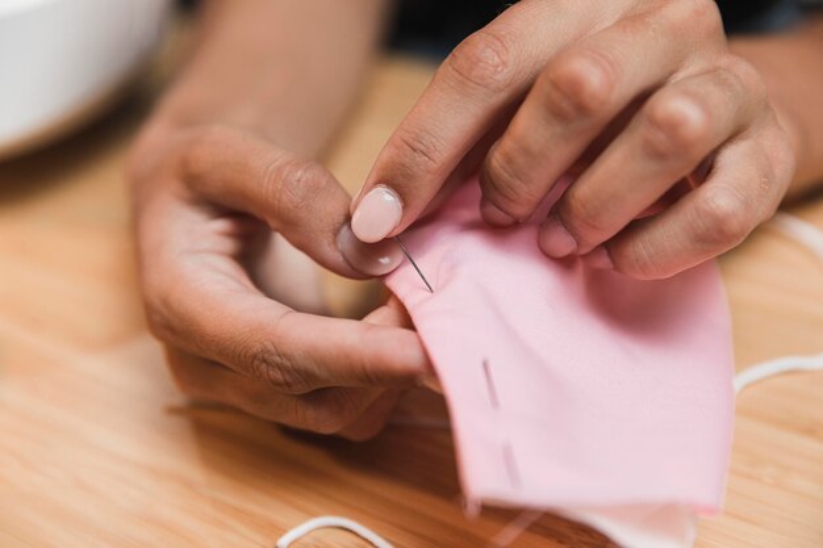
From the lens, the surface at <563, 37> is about three hundred twenty-four millimetres away.
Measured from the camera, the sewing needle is three hundred thirty-three millimetres away.
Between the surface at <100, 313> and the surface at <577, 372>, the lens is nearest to the surface at <577, 372>.
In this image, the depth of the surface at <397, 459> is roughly three hundred fifty-four millimetres.
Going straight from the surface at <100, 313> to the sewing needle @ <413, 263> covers one hundred twenty-five millimetres.
